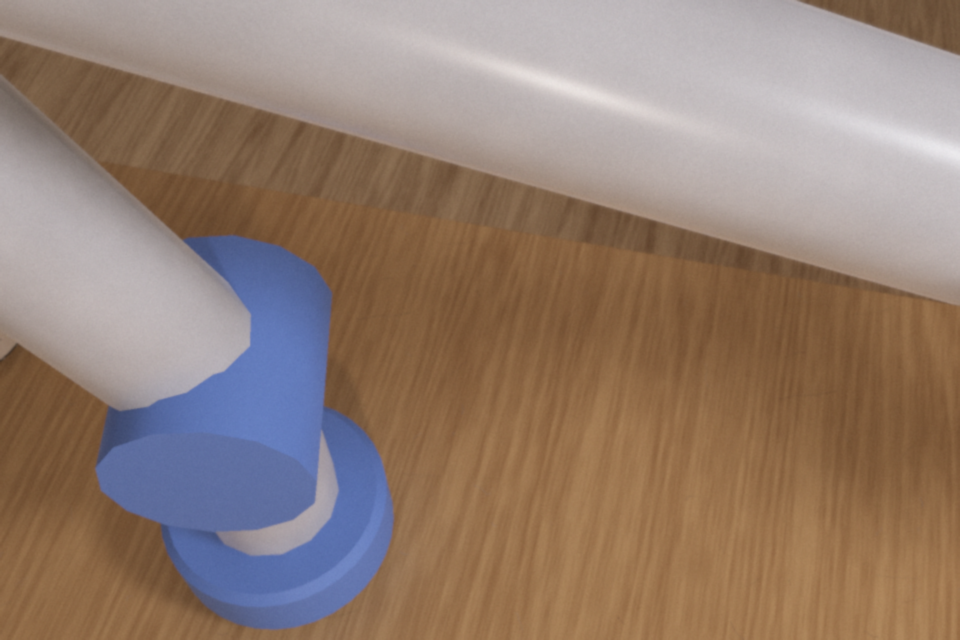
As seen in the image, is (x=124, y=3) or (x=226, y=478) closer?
(x=124, y=3)

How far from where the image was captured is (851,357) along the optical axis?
55.1 cm

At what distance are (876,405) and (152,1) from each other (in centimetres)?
42.4

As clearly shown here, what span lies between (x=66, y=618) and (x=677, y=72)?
0.39 m

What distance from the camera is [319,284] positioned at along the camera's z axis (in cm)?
42.1

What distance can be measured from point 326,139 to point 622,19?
1679 millimetres

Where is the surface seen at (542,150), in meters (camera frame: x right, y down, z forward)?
(0.014, -0.037, 0.239)

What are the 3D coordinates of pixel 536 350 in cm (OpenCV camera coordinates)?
(2.9, 1.6, 56.3)

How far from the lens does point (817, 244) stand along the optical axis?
0.852ft

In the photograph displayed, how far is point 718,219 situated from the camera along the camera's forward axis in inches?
10.06

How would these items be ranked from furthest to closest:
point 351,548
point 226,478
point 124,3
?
point 351,548
point 226,478
point 124,3

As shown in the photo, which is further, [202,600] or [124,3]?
[202,600]

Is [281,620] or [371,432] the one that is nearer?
[281,620]

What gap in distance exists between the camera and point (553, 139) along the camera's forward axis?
23.7cm

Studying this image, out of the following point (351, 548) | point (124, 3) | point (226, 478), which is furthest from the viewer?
point (351, 548)

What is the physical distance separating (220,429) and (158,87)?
5.706 feet

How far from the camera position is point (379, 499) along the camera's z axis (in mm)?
481

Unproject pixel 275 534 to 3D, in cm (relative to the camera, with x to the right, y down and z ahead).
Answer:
(-8.5, 8.9, 45.2)

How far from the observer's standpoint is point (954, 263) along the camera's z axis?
10.23 inches

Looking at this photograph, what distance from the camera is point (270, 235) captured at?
2.025 ft

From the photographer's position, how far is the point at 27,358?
0.58 meters

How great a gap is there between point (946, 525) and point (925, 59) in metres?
0.31

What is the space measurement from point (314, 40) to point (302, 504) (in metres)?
0.22
